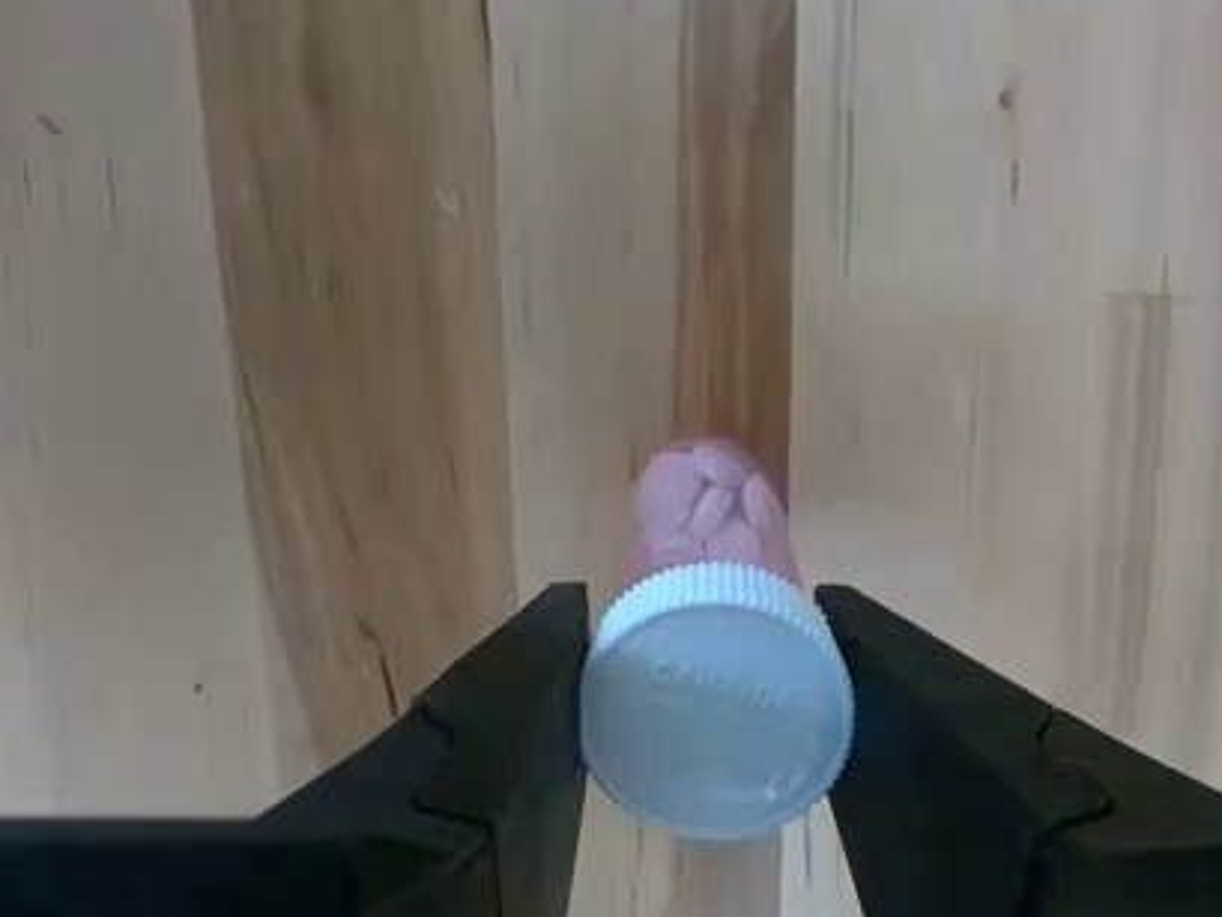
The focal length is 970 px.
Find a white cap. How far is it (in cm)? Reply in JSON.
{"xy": [718, 691], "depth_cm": 9.1}
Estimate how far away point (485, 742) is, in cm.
6.8
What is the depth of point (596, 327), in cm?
15.0
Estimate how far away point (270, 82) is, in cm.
14.4
